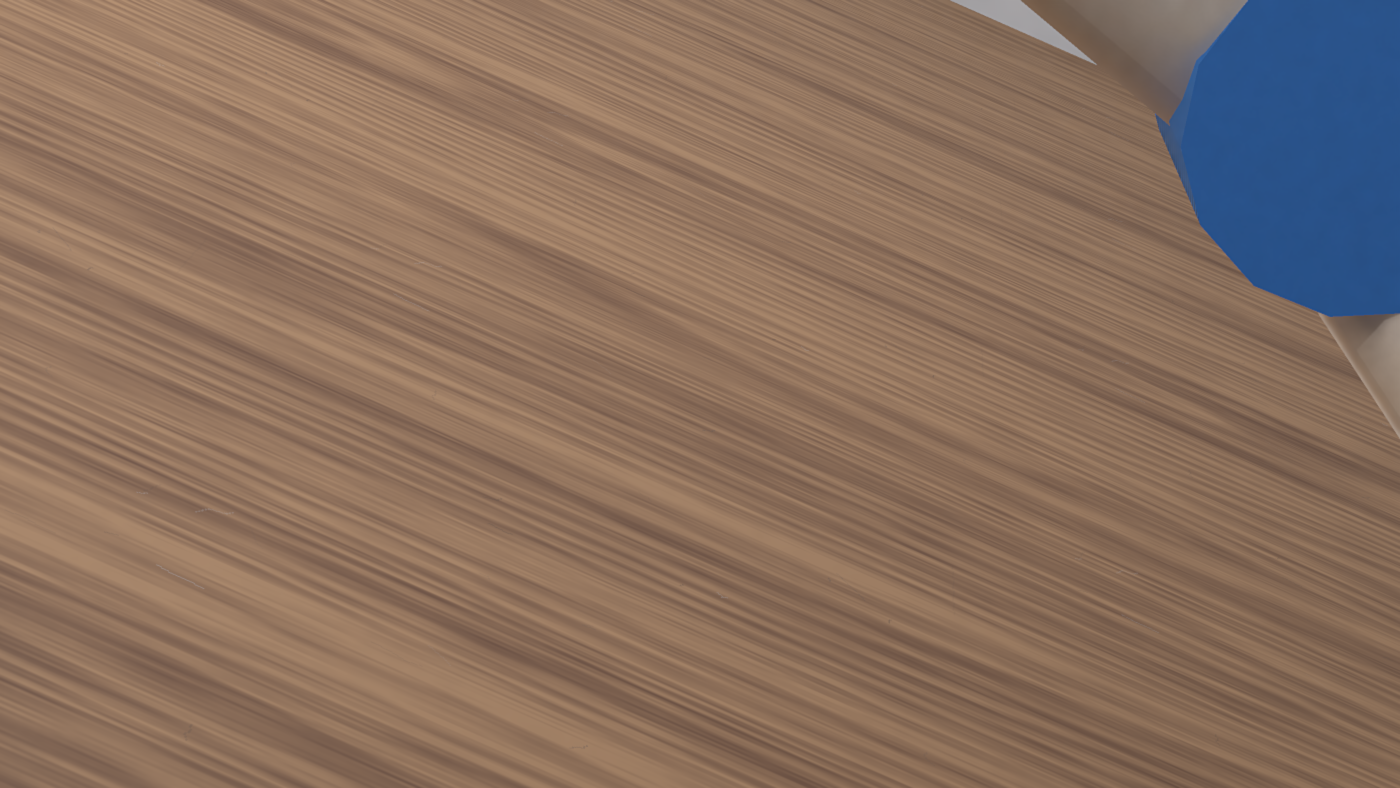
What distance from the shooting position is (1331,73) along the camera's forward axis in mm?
500

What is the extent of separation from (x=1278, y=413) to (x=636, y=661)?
72.2cm

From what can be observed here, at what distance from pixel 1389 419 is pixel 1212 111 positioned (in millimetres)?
70

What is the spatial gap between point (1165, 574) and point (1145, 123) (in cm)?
100.3

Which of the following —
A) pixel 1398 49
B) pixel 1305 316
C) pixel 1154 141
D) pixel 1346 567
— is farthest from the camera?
pixel 1154 141

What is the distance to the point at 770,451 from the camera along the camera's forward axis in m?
1.241

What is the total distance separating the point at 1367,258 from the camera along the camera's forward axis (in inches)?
20.07

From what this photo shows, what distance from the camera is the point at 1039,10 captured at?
508 millimetres

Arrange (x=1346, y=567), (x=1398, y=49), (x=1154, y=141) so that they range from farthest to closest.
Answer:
(x=1154, y=141) → (x=1346, y=567) → (x=1398, y=49)

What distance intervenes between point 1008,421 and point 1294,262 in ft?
2.973

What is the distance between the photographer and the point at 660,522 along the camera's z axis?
1119 mm

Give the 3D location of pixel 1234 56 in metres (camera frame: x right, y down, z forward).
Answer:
(0.090, -0.057, 0.500)

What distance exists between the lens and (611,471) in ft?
3.762

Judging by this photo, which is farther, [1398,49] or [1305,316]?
[1305,316]

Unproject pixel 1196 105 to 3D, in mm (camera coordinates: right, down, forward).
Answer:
(84, -49, 503)

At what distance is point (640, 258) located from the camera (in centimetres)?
141.6

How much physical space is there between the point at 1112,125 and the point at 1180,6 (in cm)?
171.8

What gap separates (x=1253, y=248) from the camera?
20.08 inches

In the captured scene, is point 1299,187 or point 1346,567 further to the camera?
point 1346,567

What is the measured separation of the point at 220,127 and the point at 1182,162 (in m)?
0.882

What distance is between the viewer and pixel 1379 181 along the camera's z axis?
0.505m

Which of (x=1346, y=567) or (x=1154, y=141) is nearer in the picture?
(x=1346, y=567)

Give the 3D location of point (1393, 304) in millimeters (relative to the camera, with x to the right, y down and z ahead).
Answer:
(119, -15, 512)
